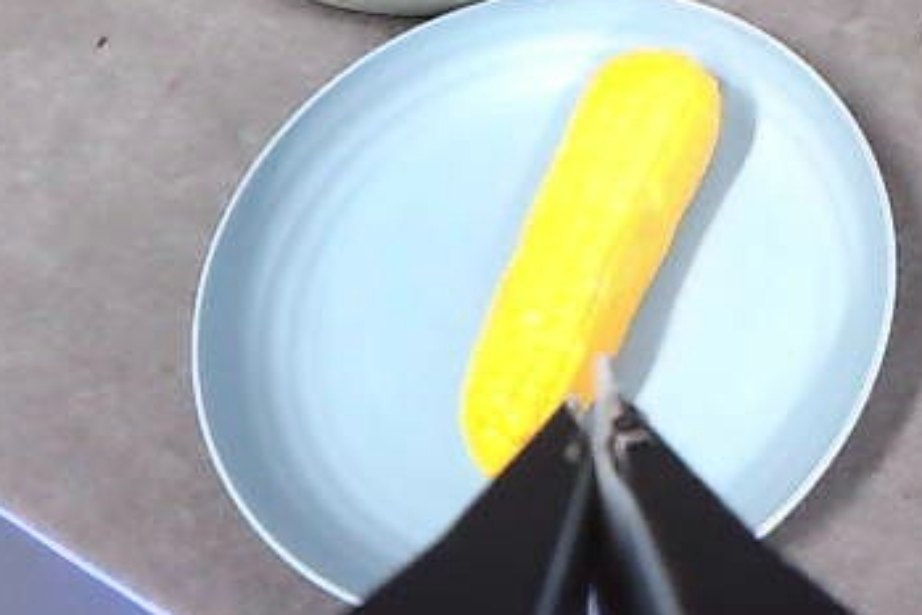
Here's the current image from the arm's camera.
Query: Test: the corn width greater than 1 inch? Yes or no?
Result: Yes
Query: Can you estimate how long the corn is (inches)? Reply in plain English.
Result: 5.1 inches.
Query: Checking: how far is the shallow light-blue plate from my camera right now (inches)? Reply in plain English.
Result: Around 14.6 inches.
